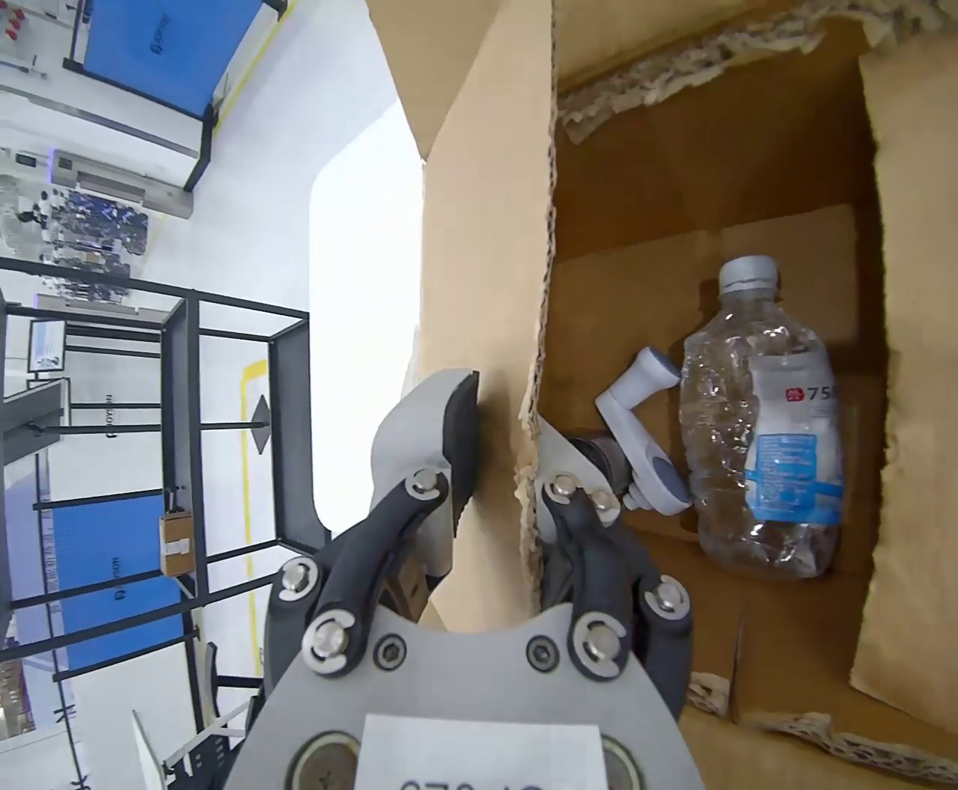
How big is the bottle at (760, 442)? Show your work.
Actual size ≈ 17.7 cm
Opposite edges: (748, 257), (770, 575)
Apparent size = sqrt((770 - 748)^2 + (575 - 257)^2) = 319 px
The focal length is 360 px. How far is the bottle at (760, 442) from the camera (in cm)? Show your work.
Depth = focal length * actual size / apparent size = 360 * 17.7 / 319 = 20.0 cm
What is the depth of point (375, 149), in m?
0.495
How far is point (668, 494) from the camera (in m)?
0.224
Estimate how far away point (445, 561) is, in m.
0.095
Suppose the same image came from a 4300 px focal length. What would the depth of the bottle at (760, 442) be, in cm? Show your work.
Depth = focal length * actual size / apparent size = 4300 * 17.7 / 319 = 238.6 cm
